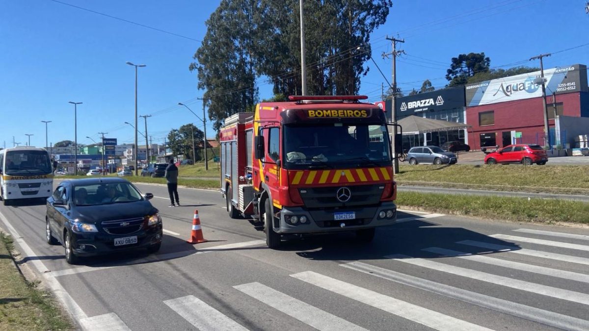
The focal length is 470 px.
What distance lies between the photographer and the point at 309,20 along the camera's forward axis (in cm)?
4088

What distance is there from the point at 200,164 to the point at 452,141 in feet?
118

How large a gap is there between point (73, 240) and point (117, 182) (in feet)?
6.72

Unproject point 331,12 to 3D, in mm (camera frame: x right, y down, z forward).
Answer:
(3176, -13167, 40281)

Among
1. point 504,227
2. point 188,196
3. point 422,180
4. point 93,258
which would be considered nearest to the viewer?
point 93,258

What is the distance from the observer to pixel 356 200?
8523 millimetres

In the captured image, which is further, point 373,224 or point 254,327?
point 373,224

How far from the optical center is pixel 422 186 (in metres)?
25.1

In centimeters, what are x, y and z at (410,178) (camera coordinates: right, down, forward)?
(707, 81, 2877)

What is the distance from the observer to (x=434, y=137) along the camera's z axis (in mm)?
58188

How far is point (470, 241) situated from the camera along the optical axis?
9672 millimetres

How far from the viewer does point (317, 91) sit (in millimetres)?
44000

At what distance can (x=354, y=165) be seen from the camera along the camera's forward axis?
27.9ft

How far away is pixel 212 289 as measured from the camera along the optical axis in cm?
675

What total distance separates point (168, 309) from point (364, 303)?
2.45m

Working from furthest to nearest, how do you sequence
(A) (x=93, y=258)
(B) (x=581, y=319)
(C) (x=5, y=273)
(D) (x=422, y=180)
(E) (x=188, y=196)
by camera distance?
(D) (x=422, y=180) → (E) (x=188, y=196) → (A) (x=93, y=258) → (C) (x=5, y=273) → (B) (x=581, y=319)

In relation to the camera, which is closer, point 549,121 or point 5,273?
point 5,273

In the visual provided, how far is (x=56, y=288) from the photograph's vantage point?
23.3ft

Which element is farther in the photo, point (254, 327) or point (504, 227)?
point (504, 227)

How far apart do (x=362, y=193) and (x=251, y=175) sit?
3.87 meters

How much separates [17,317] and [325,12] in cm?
3811

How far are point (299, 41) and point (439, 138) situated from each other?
81.1 ft

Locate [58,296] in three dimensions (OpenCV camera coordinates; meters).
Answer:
(-3.32, 1.85, 6.61)
